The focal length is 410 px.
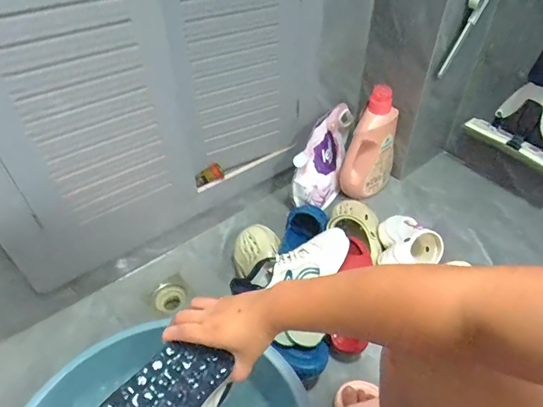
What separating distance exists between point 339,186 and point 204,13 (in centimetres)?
58.8

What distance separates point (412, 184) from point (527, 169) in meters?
0.330

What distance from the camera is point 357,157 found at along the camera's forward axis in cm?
109.9

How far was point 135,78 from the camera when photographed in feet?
2.555

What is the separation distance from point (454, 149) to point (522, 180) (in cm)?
22.4

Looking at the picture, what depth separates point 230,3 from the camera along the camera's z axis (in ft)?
3.256

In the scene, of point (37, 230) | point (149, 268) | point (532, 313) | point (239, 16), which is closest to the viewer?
point (532, 313)

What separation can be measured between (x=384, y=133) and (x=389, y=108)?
69 millimetres

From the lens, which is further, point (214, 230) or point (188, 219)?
point (214, 230)

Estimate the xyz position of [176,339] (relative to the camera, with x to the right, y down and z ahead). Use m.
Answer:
(-0.112, 0.161, 0.494)

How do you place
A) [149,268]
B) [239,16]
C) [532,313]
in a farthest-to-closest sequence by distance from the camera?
[149,268]
[239,16]
[532,313]

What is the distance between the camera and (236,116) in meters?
1.057

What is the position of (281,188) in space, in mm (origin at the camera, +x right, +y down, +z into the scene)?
(33, -47, 1254)

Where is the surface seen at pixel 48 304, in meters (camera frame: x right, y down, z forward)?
(-0.478, 0.218, 0.918)

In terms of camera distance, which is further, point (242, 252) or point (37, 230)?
point (242, 252)

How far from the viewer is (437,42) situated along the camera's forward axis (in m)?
0.987

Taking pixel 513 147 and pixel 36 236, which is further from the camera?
pixel 513 147

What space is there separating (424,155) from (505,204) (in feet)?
0.944

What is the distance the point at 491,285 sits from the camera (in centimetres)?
29.2

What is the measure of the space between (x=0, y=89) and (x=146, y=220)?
401 millimetres

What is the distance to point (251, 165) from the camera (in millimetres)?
1110

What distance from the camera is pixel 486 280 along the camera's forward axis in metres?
0.297

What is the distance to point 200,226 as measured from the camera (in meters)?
1.099
